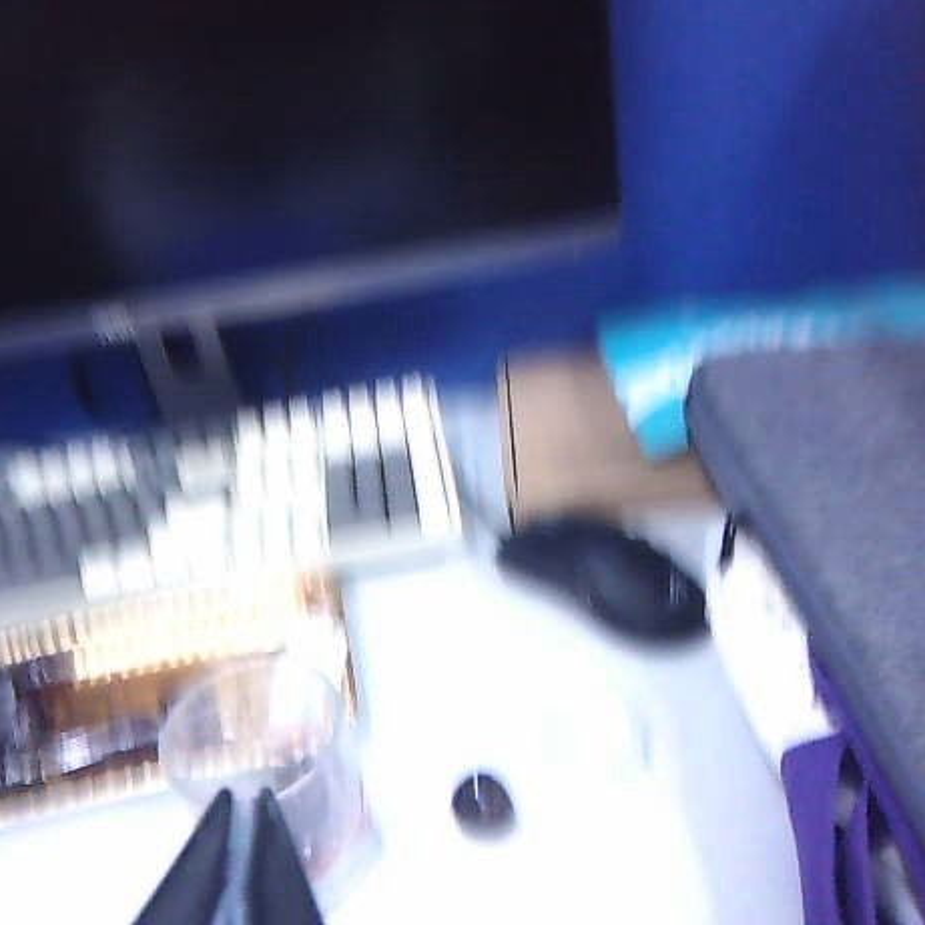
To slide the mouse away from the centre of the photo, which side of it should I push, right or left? Left.
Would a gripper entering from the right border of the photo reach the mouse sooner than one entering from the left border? Yes.
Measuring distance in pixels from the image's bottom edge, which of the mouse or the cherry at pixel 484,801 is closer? The cherry.
